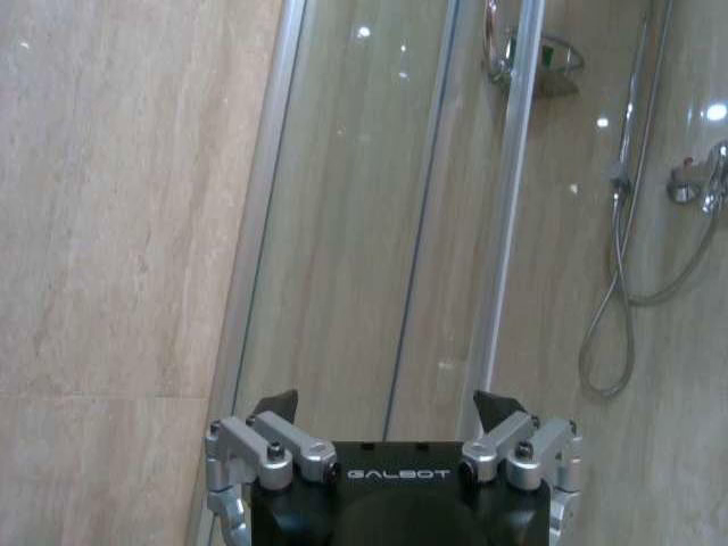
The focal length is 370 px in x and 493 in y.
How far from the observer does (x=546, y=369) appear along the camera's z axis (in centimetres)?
107.2

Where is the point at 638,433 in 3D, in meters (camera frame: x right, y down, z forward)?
(0.664, 0.285, 0.908)

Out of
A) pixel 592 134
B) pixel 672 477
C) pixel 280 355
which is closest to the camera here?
pixel 280 355

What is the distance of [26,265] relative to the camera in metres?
0.499

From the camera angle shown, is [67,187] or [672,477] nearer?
[67,187]

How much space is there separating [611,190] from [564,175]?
149mm

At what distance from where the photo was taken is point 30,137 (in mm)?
489

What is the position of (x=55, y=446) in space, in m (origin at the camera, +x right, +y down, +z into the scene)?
(-0.464, 0.184, 0.541)

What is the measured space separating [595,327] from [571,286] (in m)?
0.108

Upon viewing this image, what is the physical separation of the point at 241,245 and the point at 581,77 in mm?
1087

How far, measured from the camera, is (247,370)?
2.167 ft

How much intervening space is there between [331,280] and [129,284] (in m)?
0.327

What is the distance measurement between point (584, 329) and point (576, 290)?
86mm

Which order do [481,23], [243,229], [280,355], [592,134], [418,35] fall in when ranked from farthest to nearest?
[592,134] → [243,229] → [280,355] → [418,35] → [481,23]

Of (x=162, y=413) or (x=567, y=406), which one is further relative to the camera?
(x=567, y=406)

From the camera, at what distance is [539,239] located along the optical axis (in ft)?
3.788

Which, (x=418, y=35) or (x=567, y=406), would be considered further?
(x=567, y=406)

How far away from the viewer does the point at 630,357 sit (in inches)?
37.12

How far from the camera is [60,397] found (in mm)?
539

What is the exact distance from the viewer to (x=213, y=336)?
0.674m

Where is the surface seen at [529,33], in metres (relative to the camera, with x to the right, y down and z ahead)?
(0.178, -0.205, 0.409)

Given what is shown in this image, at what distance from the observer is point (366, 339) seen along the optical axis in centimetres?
47.1

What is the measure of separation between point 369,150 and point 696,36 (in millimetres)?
1009
